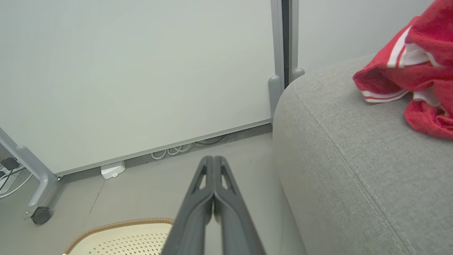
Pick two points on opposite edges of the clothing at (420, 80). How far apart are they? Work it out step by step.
Physical size ≈ 12.0 cm
Opposite edges: (420, 15), (420, 132)
Size in pixels = 132 − 15 = 117 px
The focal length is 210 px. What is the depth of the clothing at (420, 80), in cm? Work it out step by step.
Distance = focal length × physical size ÷ size in pixels = 210 × 12.0 ÷ 117 = 21.5 cm
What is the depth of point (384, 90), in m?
0.259
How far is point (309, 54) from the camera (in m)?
0.644
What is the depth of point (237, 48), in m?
0.608
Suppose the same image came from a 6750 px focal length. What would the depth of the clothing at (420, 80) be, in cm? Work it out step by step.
Distance = focal length × physical size ÷ size in pixels = 6750 × 12.0 ÷ 117 = 692.3 cm
